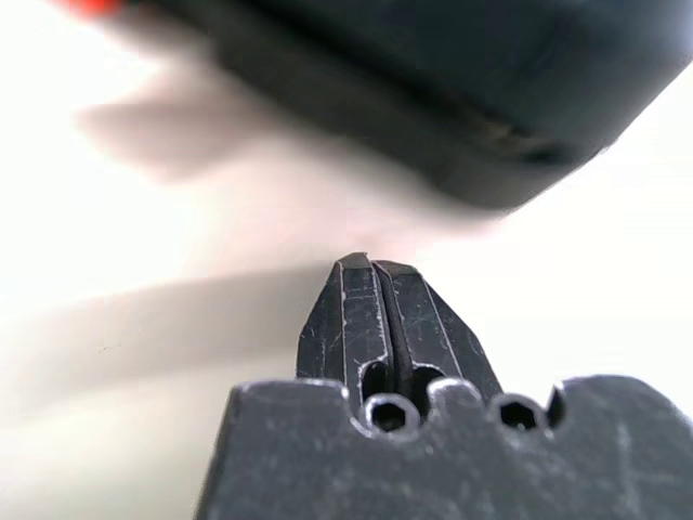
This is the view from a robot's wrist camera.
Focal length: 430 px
what is the distance from camera to the surface at (x=222, y=282) minus the distance to the surface at (x=615, y=424)
A: 6 cm B: 4 cm C: 2 cm
A: 6 cm
what is the distance from camera to the surface at (x=548, y=182) minus the distance to the surface at (x=369, y=319)
A: 3 cm B: 14 cm C: 6 cm D: 1 cm
A: 3 cm
How far is the surface at (x=273, y=276) from where the picture was taken?
A: 11 cm B: 19 cm
A: 11 cm
